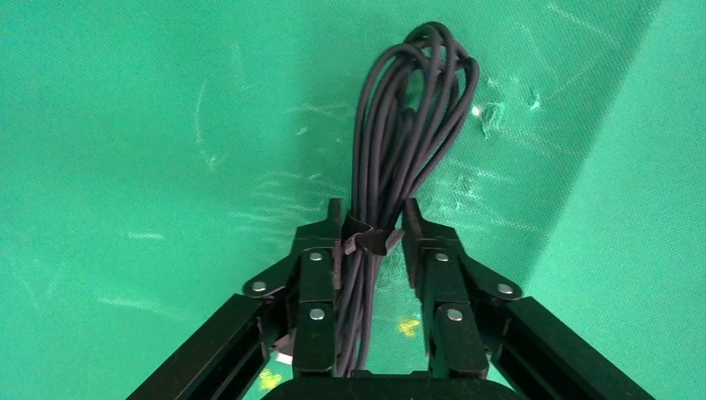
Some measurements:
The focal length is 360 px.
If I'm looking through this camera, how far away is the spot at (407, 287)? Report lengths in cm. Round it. Around 19 centimeters.
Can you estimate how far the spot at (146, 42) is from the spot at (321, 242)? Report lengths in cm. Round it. Around 13 centimeters.
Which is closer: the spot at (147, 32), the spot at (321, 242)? The spot at (321, 242).
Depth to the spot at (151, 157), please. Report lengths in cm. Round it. Around 18 centimeters.
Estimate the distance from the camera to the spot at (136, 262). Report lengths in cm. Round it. Around 20 centimeters.
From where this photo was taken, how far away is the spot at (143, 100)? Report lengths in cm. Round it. Around 18 centimeters.
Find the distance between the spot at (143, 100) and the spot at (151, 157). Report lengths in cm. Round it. Around 3 centimeters.
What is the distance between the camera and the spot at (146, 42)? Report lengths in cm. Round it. Around 17 centimeters.
